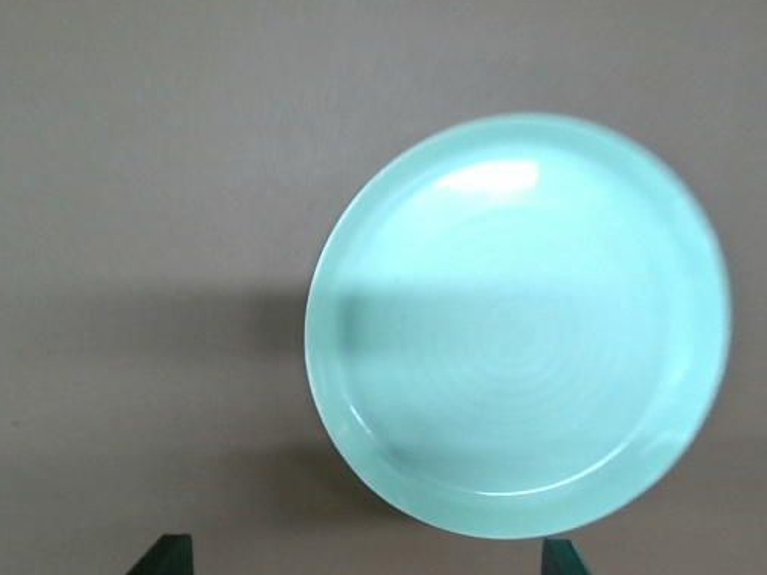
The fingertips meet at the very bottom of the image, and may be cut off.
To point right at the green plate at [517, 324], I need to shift 6.2cm to the right and 5.4cm up.
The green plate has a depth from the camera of 27.5cm.
